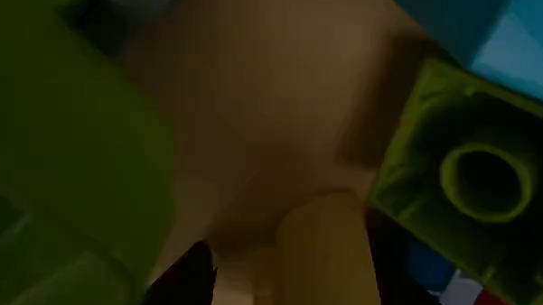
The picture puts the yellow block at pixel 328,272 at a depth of seven centimetres.
